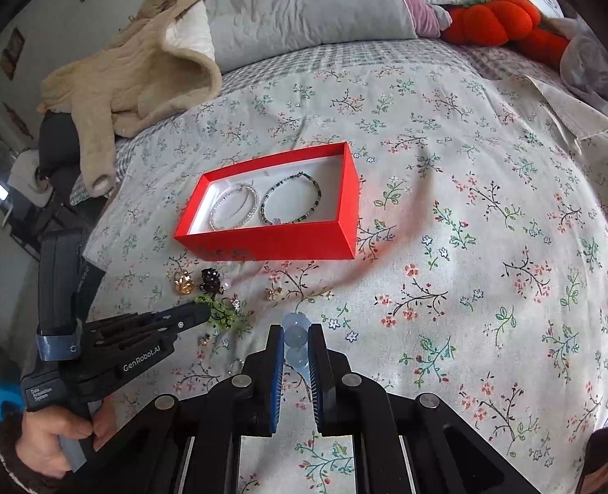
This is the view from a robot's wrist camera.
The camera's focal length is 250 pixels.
Q1. What's the distance from my viewpoint to the surface at (241, 231)?
A1. approximately 20.5 centimeters

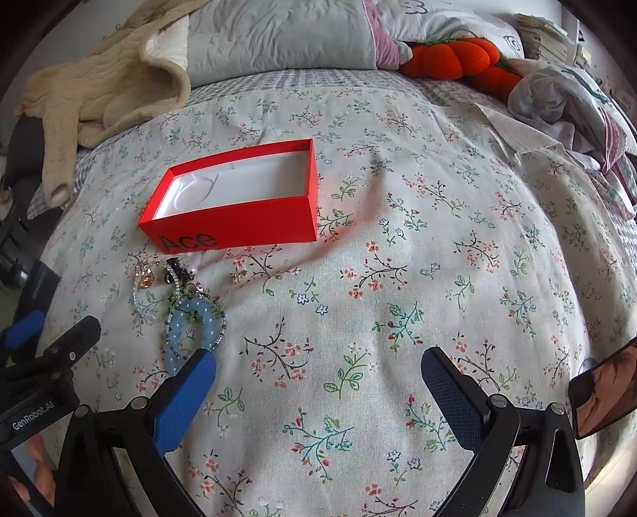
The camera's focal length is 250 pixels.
Q2. What's the distance from my viewpoint to the surface at (373, 471)?
A2. approximately 12.6 centimeters

